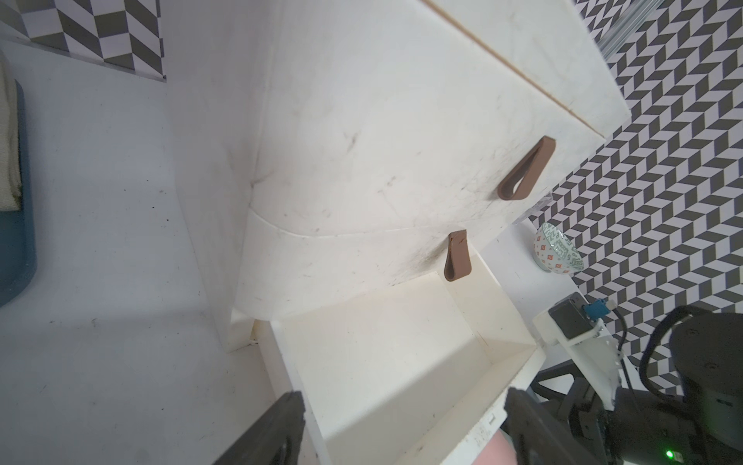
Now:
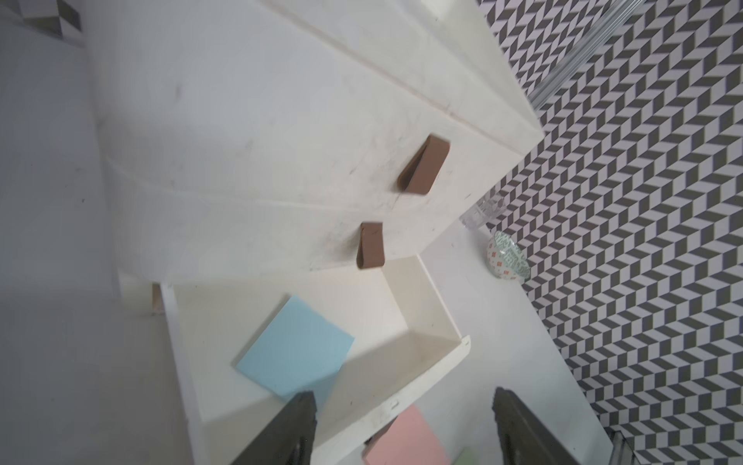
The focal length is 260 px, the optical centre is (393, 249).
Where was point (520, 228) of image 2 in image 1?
[566, 218]
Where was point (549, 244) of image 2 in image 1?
[601, 233]
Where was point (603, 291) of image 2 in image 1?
[669, 280]
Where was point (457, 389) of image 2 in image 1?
hidden
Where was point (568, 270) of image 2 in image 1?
[625, 259]
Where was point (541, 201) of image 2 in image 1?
[589, 187]
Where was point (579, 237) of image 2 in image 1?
[637, 223]
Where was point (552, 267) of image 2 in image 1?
[606, 257]
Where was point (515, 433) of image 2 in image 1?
on the gripper
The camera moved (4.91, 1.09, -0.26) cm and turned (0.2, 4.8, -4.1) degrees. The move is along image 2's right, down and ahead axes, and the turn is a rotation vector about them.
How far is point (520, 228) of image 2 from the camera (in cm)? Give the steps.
Same point in image 1: (566, 218)
Lens distortion: small
Without the rotation = (566, 218) rotated by (-0.2, -4.8, 4.1) degrees = (538, 232)
Parallax in x = 538 - 520 = 18 px
Pixels from centre = 538 - 393 = 145 px
Depth = (focal length * move right - pixels from centre * move ahead) / parallax = (260 * 4.91 - 145 * (-0.26)) / 18 = (1276.6 - (-37.7)) / 18 = 1314.3 / 18 = 73.0 cm
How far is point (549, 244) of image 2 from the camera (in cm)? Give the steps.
Same point in image 1: (601, 233)
Lens distortion: small
Without the rotation = (601, 233) rotated by (-0.2, -4.8, 4.1) degrees = (568, 248)
Parallax in x = 568 - 549 = 19 px
Pixels from centre = 568 - 393 = 175 px
Depth = (focal length * move right - pixels from centre * move ahead) / parallax = (260 * 4.91 - 175 * (-0.26)) / 19 = (1276.6 - (-45.5)) / 19 = 1322.1 / 19 = 69.6 cm
